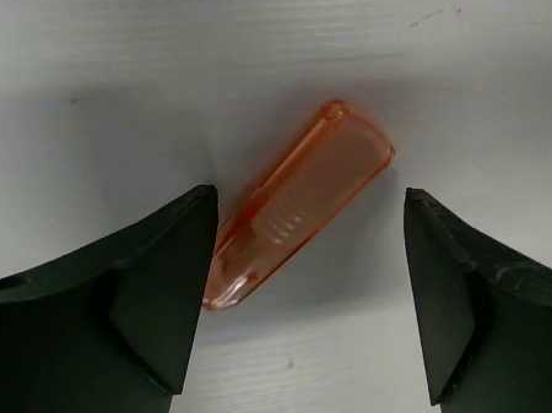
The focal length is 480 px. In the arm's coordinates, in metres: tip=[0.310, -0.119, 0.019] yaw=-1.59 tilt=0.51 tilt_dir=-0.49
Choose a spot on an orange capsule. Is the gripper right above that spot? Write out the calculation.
Orange capsule: pixel (341, 151)
Spot straight below the gripper: (308, 198)
Gap right in the image ≈ 0.010 m
Gap up in the image ≈ 0.017 m
Image right, in the arm's axes = (cos(yaw), sin(yaw)) = (cos(-1.59), sin(-1.59)) = (-0.019, -1.000)
Image up, in the arm's axes = (-sin(yaw), cos(yaw)) = (1.000, -0.019)
Move = gap right · image right + gap up · image up = 0.010 · (-0.019, -1.000) + 0.017 · (1.000, -0.019) = (0.017, -0.010) m
Target = tip + move = (0.310, -0.119) + (0.017, -0.010) = (0.327, -0.129) m
Distance to move = √(0.017² + (-0.010)²) = 0.01972 m
Lined up (within 0.02 m)? 0.01972 < 0.02, so yes
